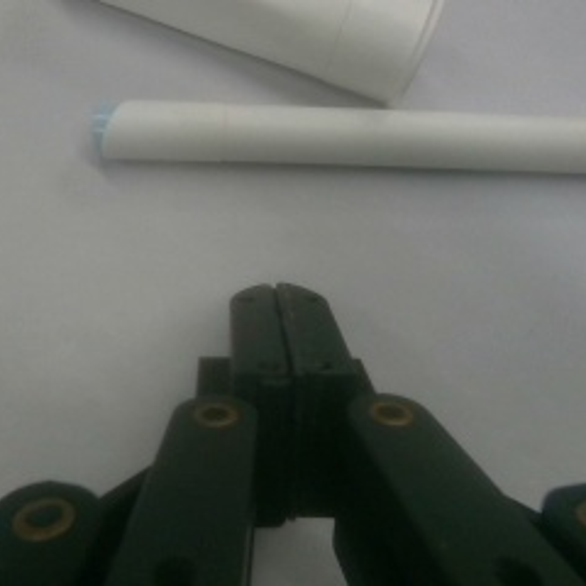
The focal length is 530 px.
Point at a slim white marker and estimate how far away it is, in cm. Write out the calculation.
Position in the image: (401, 135)
Opposite edges: (404, 167), (406, 111)
Size in pixels = sqrt((406 - 404)**2 + (167 - 111)**2) = 56 px
Real size ~ 1.3 cm
Depth = focal length * real size / size in pixels = 530 * 1.3 / 56 = 12.3 cm
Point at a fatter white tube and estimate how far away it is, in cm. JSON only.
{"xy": [296, 30], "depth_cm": 12.2}
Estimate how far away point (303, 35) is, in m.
0.122
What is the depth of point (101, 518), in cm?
5.6
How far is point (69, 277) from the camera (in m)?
0.115
